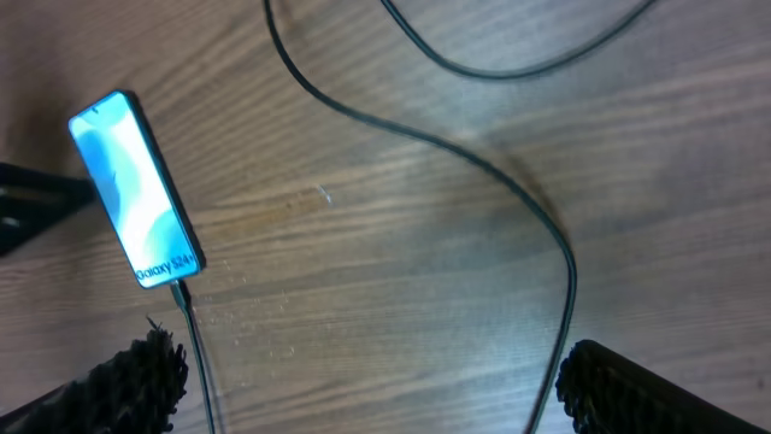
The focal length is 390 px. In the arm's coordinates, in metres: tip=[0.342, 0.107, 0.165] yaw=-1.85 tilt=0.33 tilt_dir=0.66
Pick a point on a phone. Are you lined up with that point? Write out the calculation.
Phone: pixel (111, 132)
Going straight down, the gripper lands at: (453, 209)
Gap right in the picture ≈ -0.276 m
Gap up in the picture ≈ 0.047 m
Picture right, in the arm's axes = (cos(yaw), sin(yaw)) = (cos(-1.85), sin(-1.85)) = (-0.276, -0.961)
Picture up, in the arm's axes = (-sin(yaw), cos(yaw)) = (0.961, -0.276)
Move = gap right × picture right + gap up × picture up = -0.276 × (-0.276, -0.961) + 0.047 × (0.961, -0.276) = (0.121, 0.252) m
Target = tip + move = (0.342, 0.107) + (0.121, 0.252) = (0.463, 0.359) m
Length of the move = √(0.121² + 0.252²) = 0.280 m
Lined up (within 0.02 m)? 0.280 ≥ 0.02, so no
